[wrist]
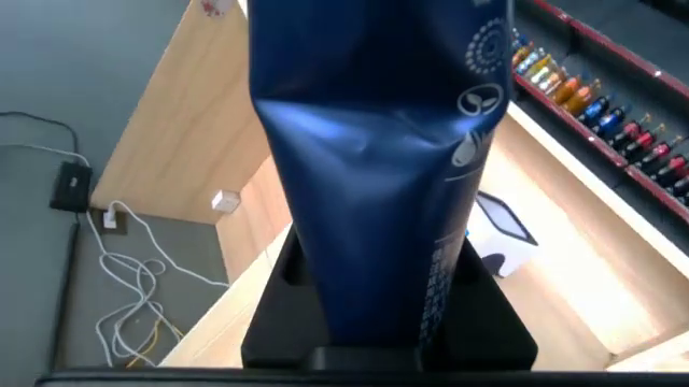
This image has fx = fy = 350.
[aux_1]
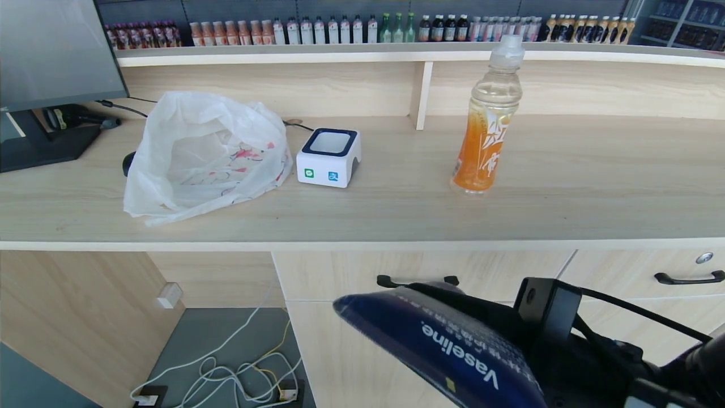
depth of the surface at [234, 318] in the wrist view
Around 0.40 metres.
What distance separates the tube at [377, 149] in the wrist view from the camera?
Around 0.05 metres.
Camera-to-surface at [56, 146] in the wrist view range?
Around 1.37 metres.
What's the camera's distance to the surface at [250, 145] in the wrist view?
Around 1.30 metres.
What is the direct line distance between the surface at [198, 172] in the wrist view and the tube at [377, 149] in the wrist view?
Around 1.38 metres.
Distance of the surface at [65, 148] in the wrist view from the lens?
Around 1.38 metres.
